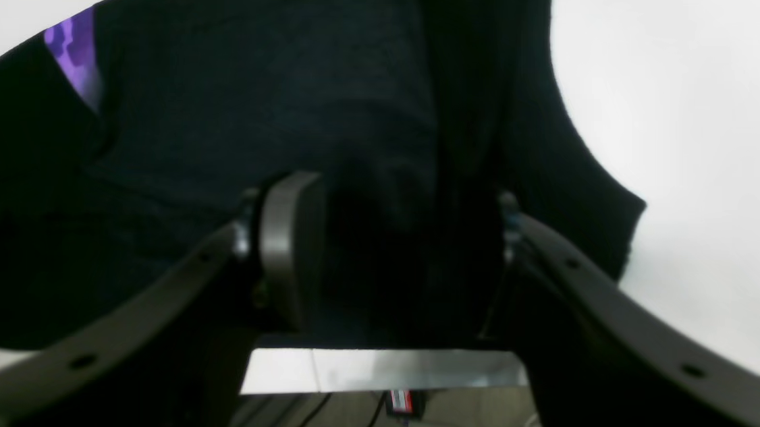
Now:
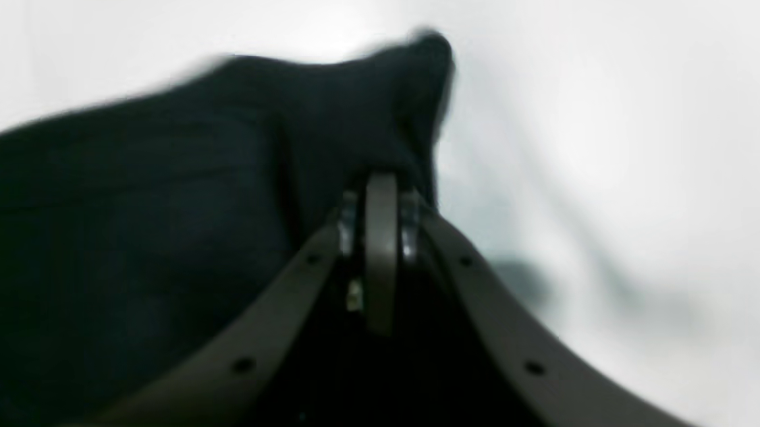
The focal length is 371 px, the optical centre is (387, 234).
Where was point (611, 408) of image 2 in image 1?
on the gripper
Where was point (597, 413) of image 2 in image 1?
on the gripper
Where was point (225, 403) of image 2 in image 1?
on the gripper
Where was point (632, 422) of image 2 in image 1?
on the gripper
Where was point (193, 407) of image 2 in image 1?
on the gripper
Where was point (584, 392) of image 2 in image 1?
on the gripper
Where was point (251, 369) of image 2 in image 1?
on the gripper
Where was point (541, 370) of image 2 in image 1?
on the gripper
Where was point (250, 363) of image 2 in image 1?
on the gripper
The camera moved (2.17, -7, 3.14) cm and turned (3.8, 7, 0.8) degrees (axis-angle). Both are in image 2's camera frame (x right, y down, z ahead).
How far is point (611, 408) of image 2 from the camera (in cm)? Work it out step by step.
Same point in image 1: it moves with the camera, so can't triangulate
Depth ≈ 4.8 cm
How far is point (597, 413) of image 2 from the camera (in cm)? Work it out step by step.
Same point in image 1: it moves with the camera, so can't triangulate
Depth ≈ 4.8 cm
